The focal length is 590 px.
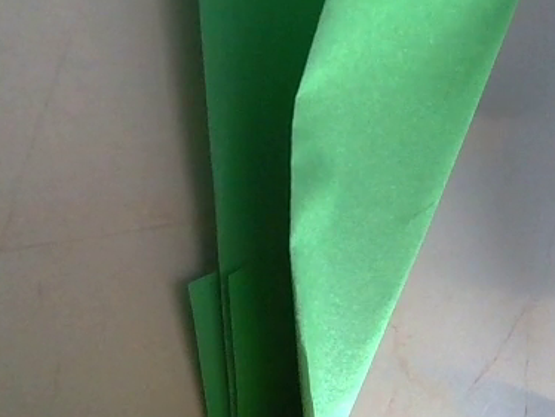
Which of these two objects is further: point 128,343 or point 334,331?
point 334,331

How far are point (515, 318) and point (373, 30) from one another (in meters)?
0.105

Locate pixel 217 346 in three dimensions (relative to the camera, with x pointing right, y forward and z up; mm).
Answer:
(-8, 80, -19)

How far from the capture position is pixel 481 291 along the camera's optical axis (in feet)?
0.467

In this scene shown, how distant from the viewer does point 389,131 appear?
0.316 feet

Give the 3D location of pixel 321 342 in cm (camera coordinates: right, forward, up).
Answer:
(0.7, 9.2, -2.1)

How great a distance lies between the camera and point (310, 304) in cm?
8.9

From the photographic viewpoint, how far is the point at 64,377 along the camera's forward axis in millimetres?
65

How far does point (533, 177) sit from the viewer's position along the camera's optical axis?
0.161 meters

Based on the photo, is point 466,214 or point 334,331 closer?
point 334,331

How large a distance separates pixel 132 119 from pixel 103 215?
1.2 centimetres

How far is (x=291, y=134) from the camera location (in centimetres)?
8.5

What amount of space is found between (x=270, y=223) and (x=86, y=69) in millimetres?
33

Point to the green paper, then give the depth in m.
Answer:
(391, 104), 0.096 m

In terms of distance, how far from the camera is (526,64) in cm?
15.0

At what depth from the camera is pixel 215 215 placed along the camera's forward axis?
3.09 inches

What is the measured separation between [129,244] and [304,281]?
0.095ft
